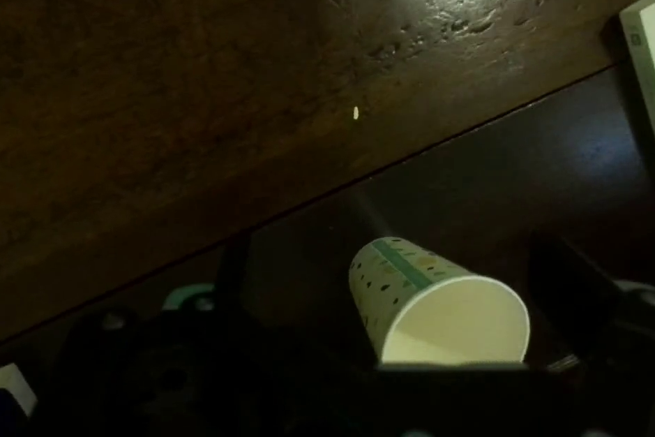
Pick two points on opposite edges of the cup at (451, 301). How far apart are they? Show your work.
Actual size ≈ 10.4 cm
Endpoints: (354, 299), (523, 303)
Apparent size = √((523 - 354)² + (303 - 299)²) = 169 px
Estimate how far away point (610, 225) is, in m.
0.419
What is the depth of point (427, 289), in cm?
27.1
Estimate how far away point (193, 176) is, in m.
0.350
